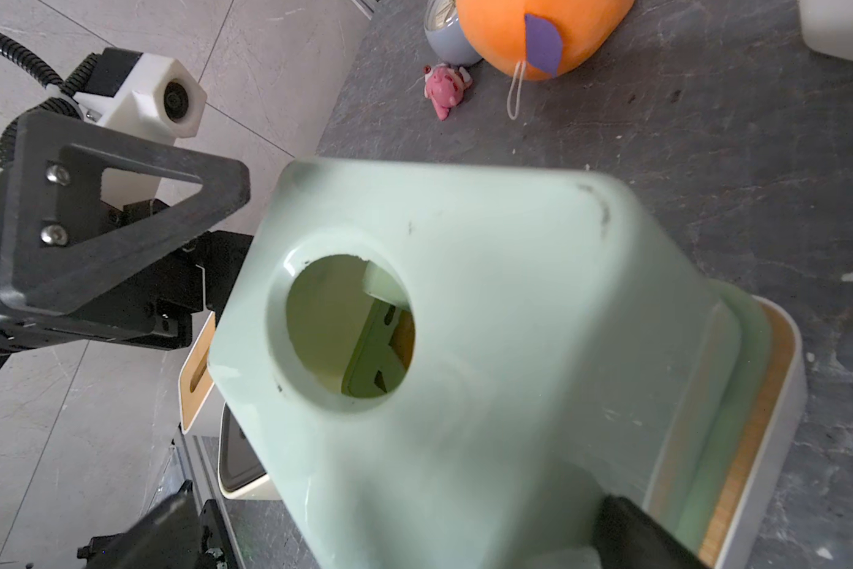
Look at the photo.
Input: Robot, how far forward along the gripper's axis is the pink toy located at (447, 83) from your fingertips?
Output: 387 mm
Input: Sideways adjustment for the pink toy located at (447, 83)?
Output: 40 mm to the right
